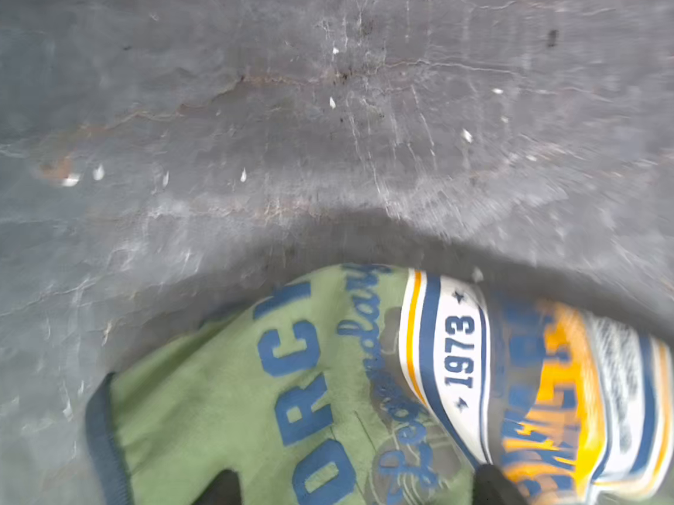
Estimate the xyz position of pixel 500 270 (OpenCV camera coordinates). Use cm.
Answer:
(8.7, 0.9, 20.3)

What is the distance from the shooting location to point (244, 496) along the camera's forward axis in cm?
15.7

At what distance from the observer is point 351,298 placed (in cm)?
18.5

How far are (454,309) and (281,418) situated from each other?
88 mm

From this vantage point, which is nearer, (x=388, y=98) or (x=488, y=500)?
(x=488, y=500)

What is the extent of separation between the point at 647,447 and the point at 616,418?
2.0cm

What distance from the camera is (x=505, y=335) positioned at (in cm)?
16.6

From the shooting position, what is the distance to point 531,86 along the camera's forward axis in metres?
0.203

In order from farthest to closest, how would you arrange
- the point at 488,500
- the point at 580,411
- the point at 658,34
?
the point at 658,34, the point at 580,411, the point at 488,500

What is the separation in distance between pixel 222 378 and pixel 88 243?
0.326 ft

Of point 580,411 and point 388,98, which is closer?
point 580,411

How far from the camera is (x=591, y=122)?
0.203 metres

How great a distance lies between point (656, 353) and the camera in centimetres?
16.8

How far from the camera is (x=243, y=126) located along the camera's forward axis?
205mm

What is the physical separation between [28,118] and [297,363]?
175 millimetres

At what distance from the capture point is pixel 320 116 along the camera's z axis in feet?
0.671

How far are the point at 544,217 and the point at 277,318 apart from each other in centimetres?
14.5

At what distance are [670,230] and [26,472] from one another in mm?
361

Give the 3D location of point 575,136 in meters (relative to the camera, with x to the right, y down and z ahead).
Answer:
(0.125, -0.056, 0.203)

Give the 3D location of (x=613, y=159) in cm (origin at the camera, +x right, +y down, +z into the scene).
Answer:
(14.6, -4.5, 20.3)

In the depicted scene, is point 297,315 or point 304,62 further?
point 304,62

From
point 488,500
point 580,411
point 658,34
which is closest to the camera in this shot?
point 488,500

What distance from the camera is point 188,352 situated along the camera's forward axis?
0.608 feet
